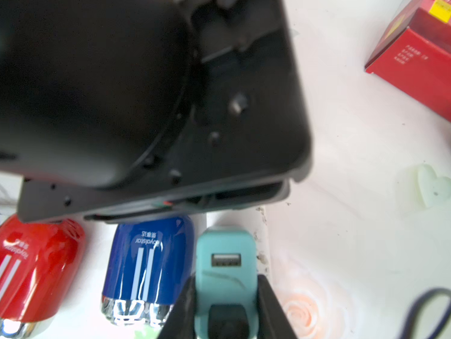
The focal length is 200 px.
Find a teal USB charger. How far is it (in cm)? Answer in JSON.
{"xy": [225, 261], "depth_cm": 7.5}
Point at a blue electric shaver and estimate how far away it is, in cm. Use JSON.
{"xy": [147, 261], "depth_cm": 12.6}
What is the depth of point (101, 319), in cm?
14.9
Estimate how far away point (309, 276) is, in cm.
15.9
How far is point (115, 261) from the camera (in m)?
0.125
